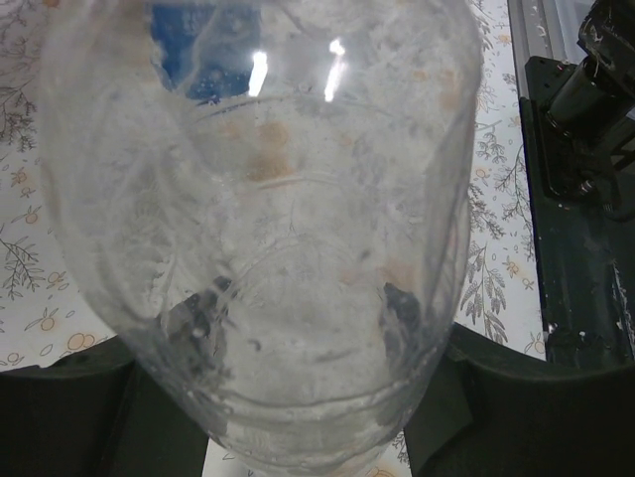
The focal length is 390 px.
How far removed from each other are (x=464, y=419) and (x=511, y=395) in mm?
20

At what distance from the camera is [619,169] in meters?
0.375

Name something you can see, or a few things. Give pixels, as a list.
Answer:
- plain clear bottle (268,199)

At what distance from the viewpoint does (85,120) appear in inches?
12.18

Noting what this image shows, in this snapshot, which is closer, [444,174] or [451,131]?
[444,174]

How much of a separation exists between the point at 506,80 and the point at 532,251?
216mm

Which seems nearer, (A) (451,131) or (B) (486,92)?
(A) (451,131)

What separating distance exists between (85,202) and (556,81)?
1.588ft

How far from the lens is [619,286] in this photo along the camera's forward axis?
31.6 cm

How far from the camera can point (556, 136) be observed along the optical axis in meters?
0.386

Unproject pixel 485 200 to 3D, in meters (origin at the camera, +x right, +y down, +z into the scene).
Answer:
(0.157, -0.037, 0.345)

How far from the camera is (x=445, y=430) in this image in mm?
87

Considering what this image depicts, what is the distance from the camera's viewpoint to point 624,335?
29.9 cm

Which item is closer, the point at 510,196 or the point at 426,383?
the point at 426,383

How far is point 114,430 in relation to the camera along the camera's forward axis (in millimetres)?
71

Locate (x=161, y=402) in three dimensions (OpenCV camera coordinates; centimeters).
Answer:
(-3.5, 3.8, 9.1)

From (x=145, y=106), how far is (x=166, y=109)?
0.017 metres

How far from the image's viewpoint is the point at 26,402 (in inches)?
1.92
